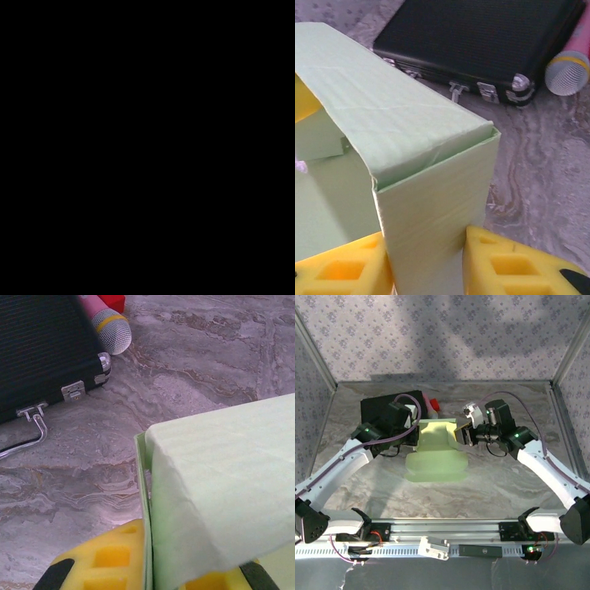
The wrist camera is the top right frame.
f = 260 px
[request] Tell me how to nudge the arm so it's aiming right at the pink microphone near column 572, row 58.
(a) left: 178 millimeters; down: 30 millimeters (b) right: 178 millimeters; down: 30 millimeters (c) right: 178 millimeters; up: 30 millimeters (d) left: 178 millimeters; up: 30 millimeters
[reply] (c) right: 178 millimeters; up: 30 millimeters
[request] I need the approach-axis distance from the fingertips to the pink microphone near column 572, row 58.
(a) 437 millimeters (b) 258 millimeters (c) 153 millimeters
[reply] (b) 258 millimeters
